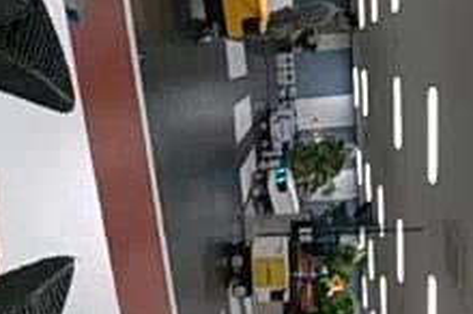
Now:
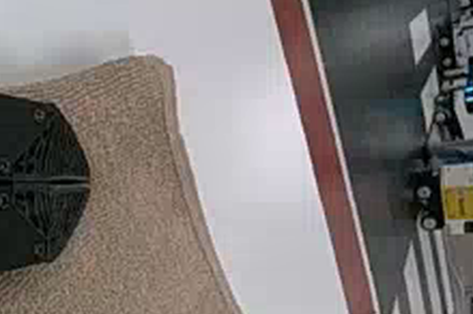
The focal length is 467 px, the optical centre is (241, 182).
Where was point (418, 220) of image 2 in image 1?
[229, 288]
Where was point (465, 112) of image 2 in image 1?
[276, 191]
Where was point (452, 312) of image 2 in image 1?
out of view
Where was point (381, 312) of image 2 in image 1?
out of view
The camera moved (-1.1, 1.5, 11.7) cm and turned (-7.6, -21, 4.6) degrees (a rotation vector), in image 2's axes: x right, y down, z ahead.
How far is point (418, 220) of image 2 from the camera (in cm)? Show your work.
Same point in image 1: (229, 288)
Lens distortion: small
Without the rotation = (229, 288) rotated by (7.6, 21, -4.6) degrees = (412, 222)
Disparity in x = 412 - 418 = -6 px, too small to triangulate
Depth by eye ≈ 460.9 cm
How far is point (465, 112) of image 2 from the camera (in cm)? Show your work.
Same point in image 1: (276, 191)
Lens distortion: small
Without the rotation = (276, 191) rotated by (7.6, 21, -4.6) degrees = (461, 115)
Disparity in x = 461 - 465 = -4 px, too small to triangulate
Depth by eye ≈ 608.6 cm
